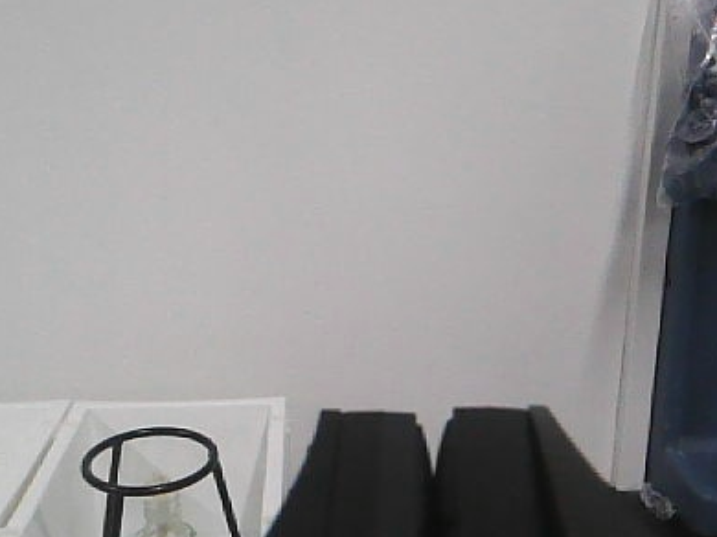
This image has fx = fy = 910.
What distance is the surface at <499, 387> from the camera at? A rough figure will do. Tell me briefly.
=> About 0.79m from the camera.
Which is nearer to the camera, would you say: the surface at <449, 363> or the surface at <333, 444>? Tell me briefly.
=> Closer: the surface at <333, 444>
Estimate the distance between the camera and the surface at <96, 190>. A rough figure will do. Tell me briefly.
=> The camera is 0.73m from the surface at <96, 190>.
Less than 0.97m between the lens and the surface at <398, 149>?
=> yes
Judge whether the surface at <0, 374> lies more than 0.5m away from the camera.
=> yes
